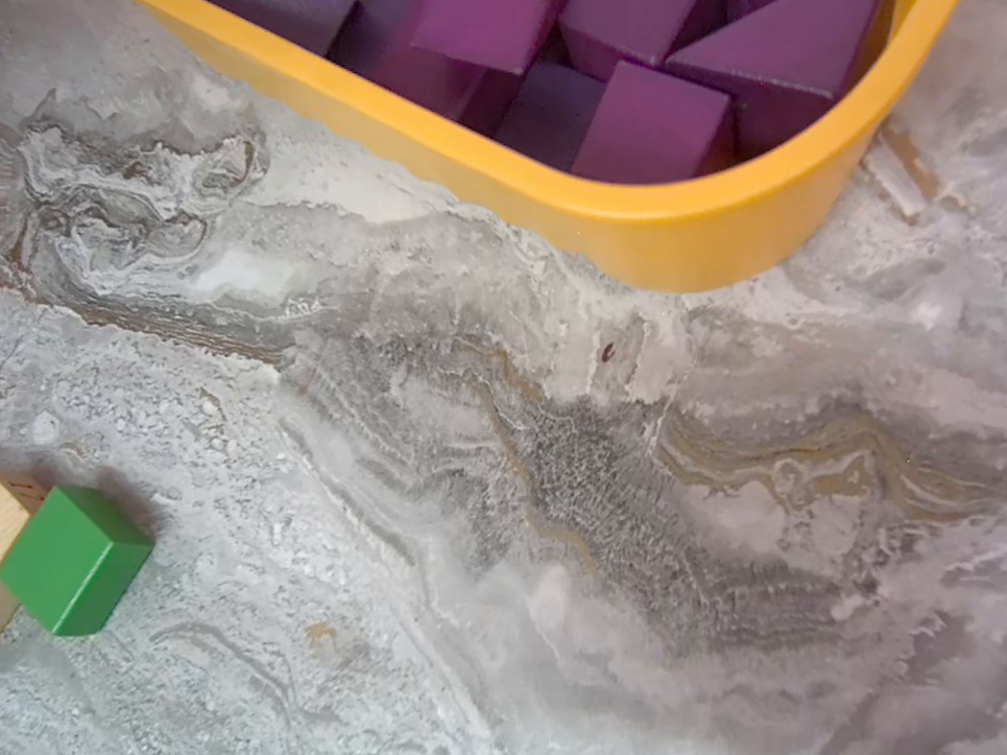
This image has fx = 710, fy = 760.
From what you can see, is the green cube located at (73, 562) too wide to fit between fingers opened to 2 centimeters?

Yes.

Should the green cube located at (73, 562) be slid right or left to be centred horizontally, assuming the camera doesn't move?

right

